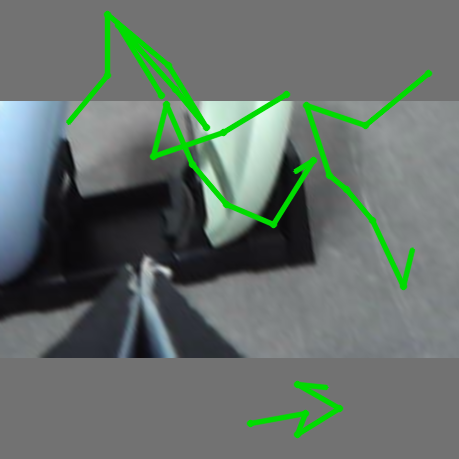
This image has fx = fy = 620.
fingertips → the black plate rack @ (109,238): 352 millimetres.
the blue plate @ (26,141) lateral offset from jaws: 68 millimetres left.
